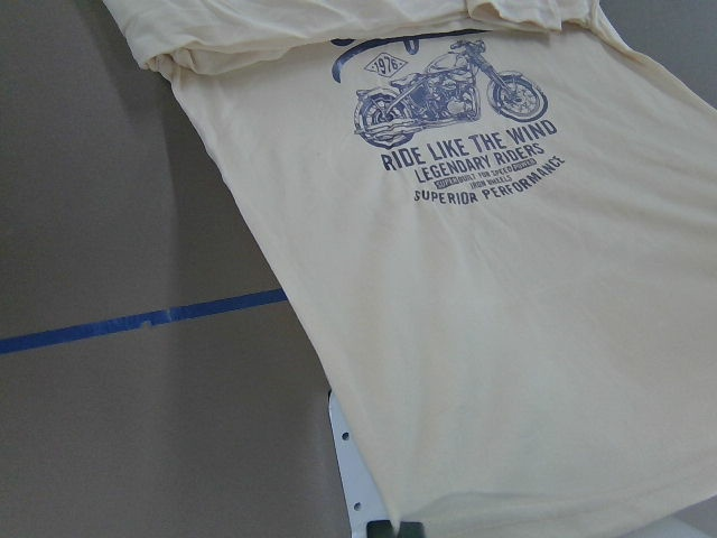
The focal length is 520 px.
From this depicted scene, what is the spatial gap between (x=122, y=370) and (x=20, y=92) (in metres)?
0.210

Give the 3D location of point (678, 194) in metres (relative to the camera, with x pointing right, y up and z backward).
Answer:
(0.252, 0.061, -0.411)

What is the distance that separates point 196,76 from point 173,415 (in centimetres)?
23.1

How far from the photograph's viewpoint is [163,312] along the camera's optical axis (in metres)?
0.362

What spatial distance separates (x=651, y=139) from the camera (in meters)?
0.438

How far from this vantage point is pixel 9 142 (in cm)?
36.2

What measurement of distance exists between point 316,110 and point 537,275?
7.66 inches

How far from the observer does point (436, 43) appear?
42.7 cm

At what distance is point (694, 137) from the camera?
44.8 cm

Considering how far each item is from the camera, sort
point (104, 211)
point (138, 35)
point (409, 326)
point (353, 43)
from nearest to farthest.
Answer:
point (409, 326)
point (138, 35)
point (104, 211)
point (353, 43)

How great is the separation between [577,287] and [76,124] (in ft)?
1.216

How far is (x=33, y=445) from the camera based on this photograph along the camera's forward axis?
0.333m

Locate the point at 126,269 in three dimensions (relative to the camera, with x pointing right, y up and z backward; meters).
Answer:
(-0.163, 0.002, -0.365)

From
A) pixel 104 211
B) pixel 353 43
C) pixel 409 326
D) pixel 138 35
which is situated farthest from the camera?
pixel 353 43

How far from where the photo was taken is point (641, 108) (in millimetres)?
453

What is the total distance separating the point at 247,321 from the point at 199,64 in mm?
178

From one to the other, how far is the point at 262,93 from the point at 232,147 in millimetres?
52

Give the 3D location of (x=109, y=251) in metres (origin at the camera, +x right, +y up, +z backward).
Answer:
(-0.175, 0.014, -0.364)

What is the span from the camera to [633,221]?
0.393 m

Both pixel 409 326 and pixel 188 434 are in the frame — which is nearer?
pixel 409 326

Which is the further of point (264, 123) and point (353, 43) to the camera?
point (353, 43)

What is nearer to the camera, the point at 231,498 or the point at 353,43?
the point at 231,498

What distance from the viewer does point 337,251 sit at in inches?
12.87
